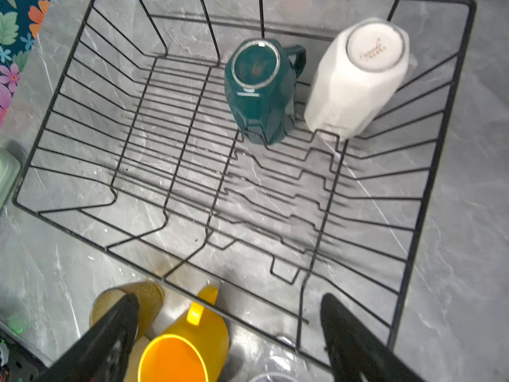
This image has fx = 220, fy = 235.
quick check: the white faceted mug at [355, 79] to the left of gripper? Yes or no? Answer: No.
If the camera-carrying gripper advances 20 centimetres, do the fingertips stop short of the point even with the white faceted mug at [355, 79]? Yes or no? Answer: No.
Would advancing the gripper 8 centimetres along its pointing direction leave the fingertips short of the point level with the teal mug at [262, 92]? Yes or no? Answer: Yes.
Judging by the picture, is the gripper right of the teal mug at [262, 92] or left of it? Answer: Left.
